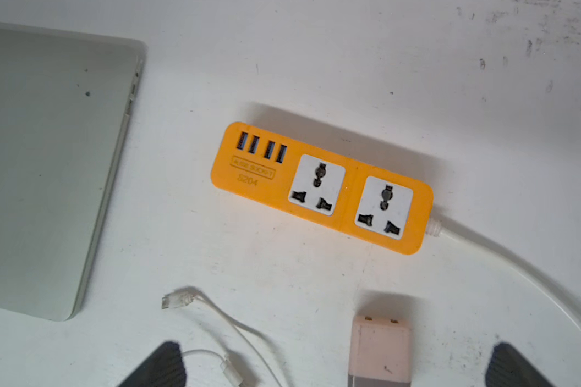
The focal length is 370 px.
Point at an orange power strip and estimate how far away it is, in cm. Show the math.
Position in the image: (330, 189)
Endpoints: (218, 152), (427, 222)
Size in pixels = √((427 − 218)² + (222 − 152)²) = 220 px
Physical size ≈ 15.6 cm
Distance from the camera = focal length × physical size / size in pixels = 370 × 15.6 / 220 = 26.2 cm
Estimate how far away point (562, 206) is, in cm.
28.0
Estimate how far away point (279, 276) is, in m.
0.284
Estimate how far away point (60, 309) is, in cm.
28.3
